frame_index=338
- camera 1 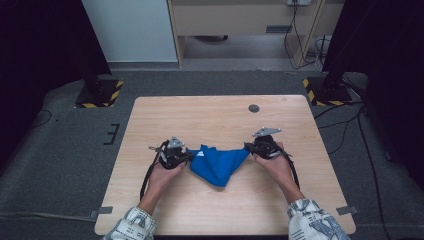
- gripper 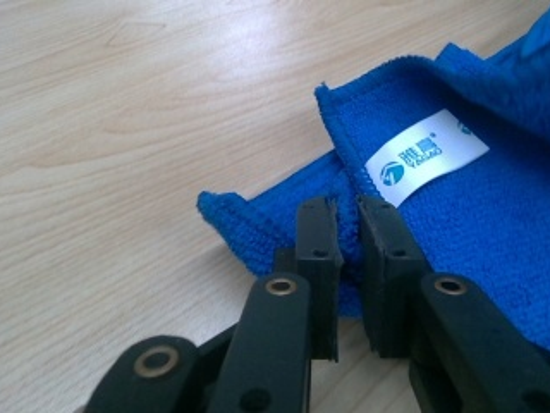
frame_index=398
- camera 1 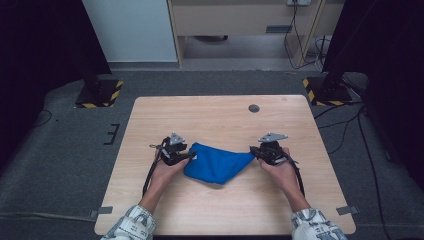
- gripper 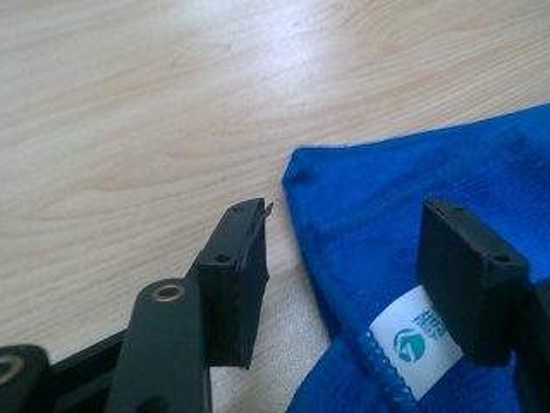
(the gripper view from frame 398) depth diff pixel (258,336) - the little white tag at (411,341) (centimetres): 3.0
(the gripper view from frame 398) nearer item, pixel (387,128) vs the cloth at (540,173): cloth at (540,173)
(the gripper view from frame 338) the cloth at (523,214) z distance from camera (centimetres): 12.2
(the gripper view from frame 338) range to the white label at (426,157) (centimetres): 13.6
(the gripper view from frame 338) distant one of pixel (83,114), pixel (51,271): pixel (83,114)
